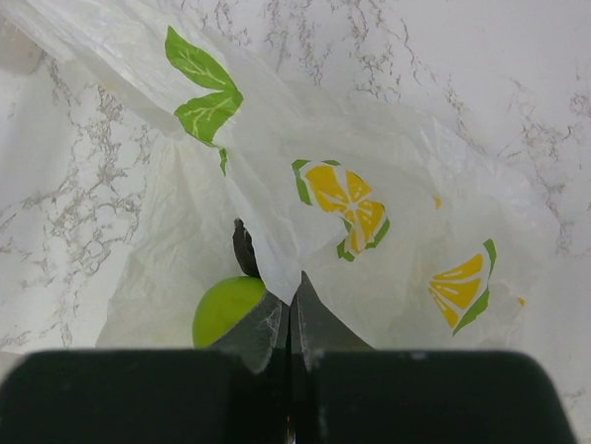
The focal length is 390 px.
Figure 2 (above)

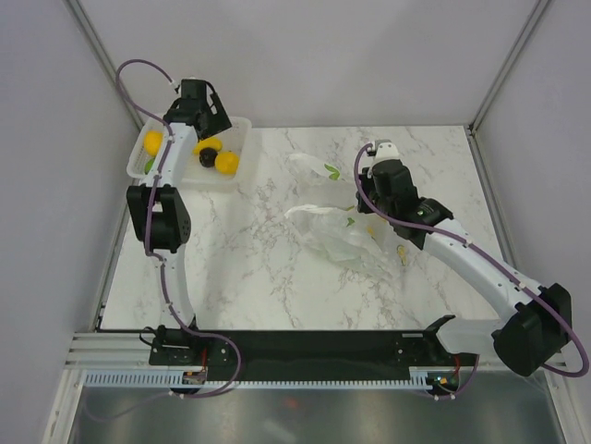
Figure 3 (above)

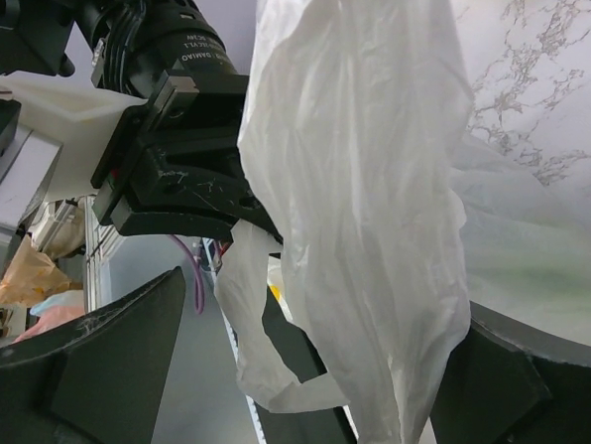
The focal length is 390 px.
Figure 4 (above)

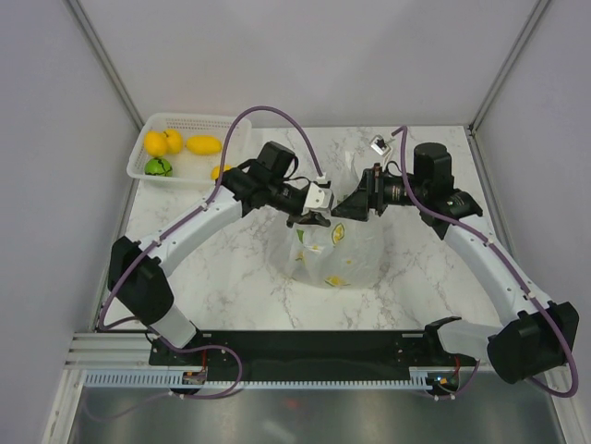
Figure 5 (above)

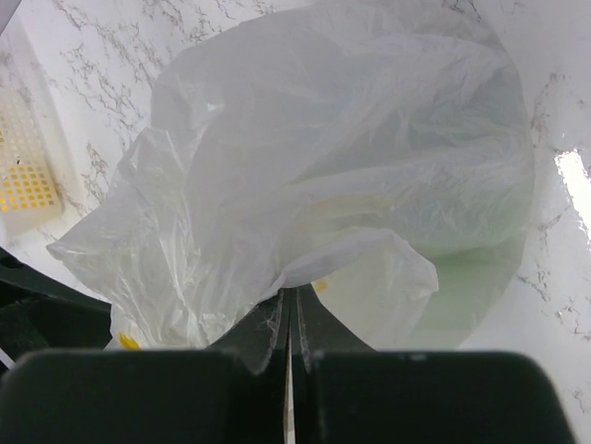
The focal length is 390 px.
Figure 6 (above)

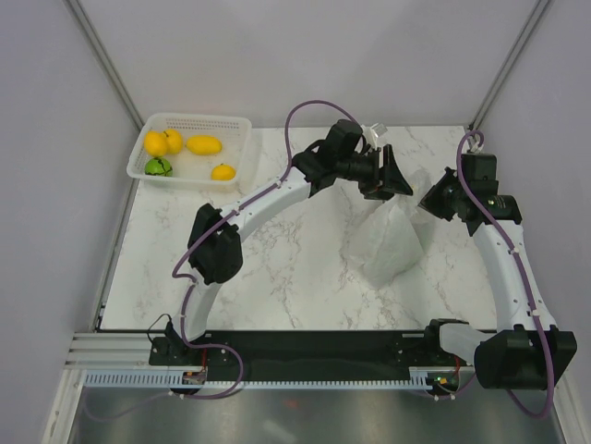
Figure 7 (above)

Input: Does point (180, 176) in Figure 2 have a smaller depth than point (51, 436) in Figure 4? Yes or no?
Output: no
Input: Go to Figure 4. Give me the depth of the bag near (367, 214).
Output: around 8.8 cm
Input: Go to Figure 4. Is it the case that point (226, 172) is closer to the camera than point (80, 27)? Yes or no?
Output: yes
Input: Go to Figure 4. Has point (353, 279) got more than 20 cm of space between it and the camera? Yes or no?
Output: no
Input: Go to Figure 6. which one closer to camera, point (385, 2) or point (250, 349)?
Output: point (250, 349)
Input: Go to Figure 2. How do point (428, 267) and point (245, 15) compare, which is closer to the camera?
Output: point (428, 267)
